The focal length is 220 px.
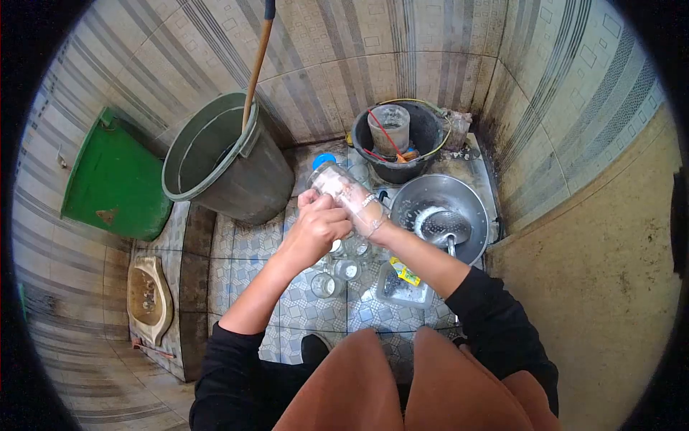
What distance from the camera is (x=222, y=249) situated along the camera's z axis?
2.793 ft

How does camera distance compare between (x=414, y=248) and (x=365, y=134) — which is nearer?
(x=414, y=248)

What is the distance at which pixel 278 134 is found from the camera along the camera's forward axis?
0.808 metres

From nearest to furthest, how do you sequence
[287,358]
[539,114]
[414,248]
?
[414,248] → [539,114] → [287,358]

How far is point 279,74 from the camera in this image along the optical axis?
55.5 centimetres

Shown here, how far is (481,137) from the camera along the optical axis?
2.464 ft

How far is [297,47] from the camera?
0.464 metres

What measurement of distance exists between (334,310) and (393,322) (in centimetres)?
20.0

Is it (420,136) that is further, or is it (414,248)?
(420,136)

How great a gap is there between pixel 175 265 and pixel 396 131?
99.6 cm

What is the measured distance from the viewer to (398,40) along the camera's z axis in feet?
1.473

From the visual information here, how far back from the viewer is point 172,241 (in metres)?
0.728

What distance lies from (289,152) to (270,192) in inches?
11.16

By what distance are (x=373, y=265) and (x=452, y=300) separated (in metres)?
0.407

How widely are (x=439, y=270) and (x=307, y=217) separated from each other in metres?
0.202

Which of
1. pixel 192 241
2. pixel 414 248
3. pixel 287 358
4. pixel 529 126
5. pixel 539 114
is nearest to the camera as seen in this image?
pixel 414 248

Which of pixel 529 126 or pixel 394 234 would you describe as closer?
pixel 394 234

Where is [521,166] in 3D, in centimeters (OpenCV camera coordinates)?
(49.1, -16.1, 47.6)

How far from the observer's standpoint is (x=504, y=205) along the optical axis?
0.620m

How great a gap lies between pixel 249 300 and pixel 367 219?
0.691ft

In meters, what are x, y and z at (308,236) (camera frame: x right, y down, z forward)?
(-0.054, 0.017, 0.279)

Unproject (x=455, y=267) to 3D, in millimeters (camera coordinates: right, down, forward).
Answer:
(153, 65, 293)

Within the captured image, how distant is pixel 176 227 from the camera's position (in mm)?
747
